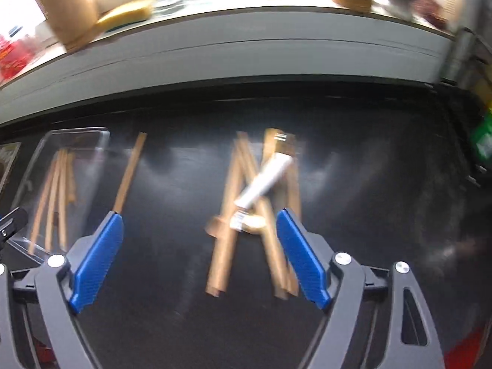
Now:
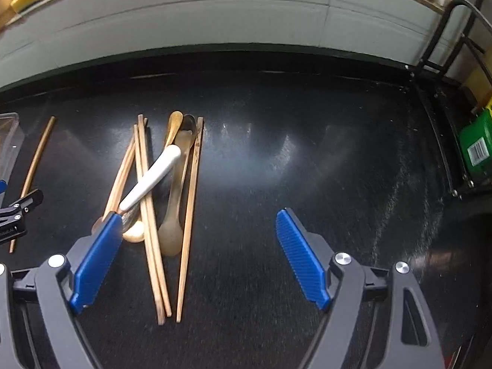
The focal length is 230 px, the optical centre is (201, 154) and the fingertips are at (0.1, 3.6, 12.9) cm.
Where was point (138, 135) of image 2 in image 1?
[241, 147]
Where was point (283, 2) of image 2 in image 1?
[343, 42]
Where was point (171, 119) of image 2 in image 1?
[267, 134]
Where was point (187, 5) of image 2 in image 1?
[271, 42]
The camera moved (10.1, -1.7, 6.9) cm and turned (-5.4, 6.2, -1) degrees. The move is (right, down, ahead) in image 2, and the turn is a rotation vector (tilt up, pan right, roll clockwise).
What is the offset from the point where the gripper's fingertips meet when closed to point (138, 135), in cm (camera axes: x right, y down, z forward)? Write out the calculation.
Match in image 1: (241, 147)
Lens distortion: small
Corrected for the turn = (241, 147) rotated by (5.4, -6.2, 1) degrees = (216, 126)
Shift in x = 216 − 138 = 78 px
Pixels from centre = 216 − 201 = 15 px
Depth = (focal length × move right − pixels from centre × move ahead) / shift = (230 × 10.1 − 15 × 6.9) / 78 = (2323 − 103.5) / 78 = 2219.5 / 78 = 28.5 cm
Right of the camera ≈ -8.0 cm
Down from the camera ≈ -2.4 cm
Offset = (right, down, depth) − fingertips = (-8.0, -2.4, 28.5) − (0.1, 3.6, 12.9) = (-8.1, -6.0, 15.6) cm
Between the fingers? no
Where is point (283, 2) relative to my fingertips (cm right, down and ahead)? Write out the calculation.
Match in image 1: (343, 42)
Lens distortion: too large to triangulate
Estimated depth ≈ 22.7 cm
Right of the camera ≈ 10.3 cm
Down from the camera ≈ -19.0 cm
Offset = (right, down, depth) − fingertips = (10.3, -19.0, 22.7) − (0.1, 3.6, 12.9) = (10.2, -22.6, 9.8) cm
Between the fingers? no
